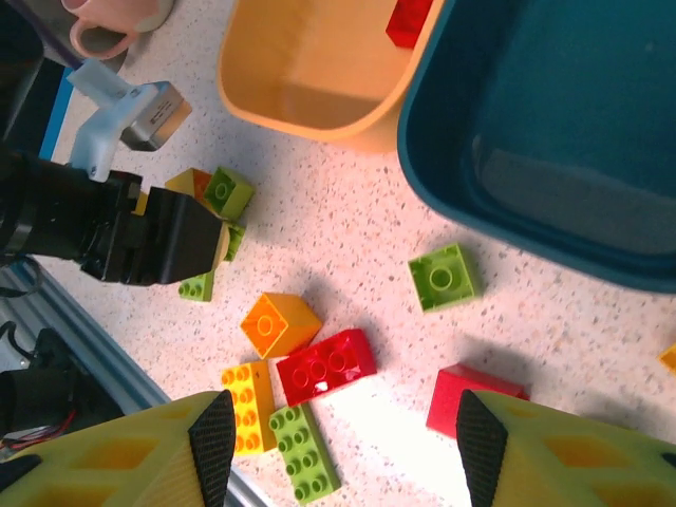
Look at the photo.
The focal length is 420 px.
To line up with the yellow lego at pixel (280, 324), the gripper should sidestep left.
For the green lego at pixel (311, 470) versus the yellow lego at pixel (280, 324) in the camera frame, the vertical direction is down.
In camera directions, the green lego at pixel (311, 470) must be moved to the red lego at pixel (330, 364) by 0.013 metres to the right, 0.075 metres up and 0.012 metres back.
